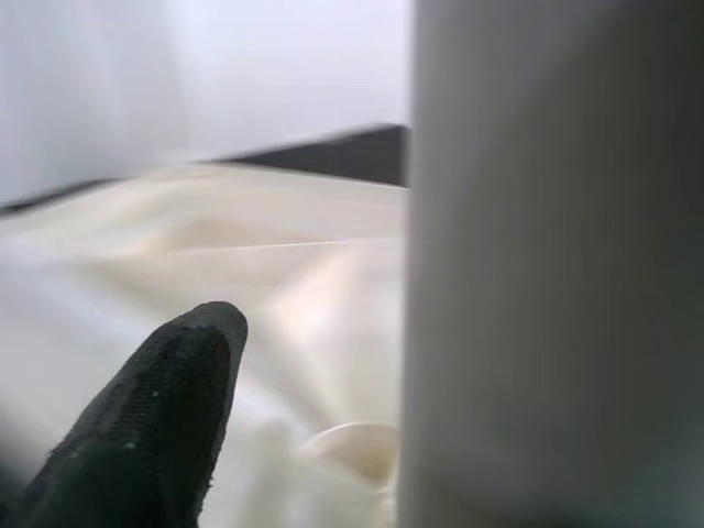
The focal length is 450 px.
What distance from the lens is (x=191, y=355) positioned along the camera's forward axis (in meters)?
0.08

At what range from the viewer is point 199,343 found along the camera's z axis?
0.260 feet

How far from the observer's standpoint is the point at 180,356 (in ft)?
0.25

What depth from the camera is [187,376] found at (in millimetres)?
74

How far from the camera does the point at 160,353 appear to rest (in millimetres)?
75

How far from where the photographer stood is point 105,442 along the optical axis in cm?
6.0

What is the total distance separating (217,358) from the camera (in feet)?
0.27

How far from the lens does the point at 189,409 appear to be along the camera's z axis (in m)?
0.07
